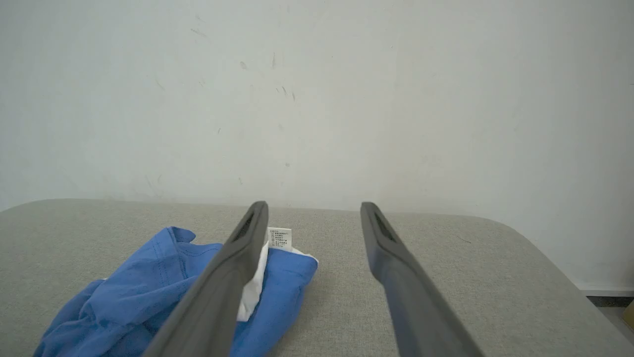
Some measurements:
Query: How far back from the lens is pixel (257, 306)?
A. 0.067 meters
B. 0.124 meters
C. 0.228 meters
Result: C
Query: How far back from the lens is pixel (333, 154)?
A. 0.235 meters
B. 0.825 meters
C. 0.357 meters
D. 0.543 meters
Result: D
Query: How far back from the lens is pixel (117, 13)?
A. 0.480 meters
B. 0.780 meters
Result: A
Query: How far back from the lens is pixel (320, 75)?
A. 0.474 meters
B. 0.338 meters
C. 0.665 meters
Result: A
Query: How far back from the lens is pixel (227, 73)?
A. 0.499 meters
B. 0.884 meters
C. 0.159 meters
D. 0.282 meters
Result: A
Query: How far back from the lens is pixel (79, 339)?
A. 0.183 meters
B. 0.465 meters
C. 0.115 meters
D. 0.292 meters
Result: A
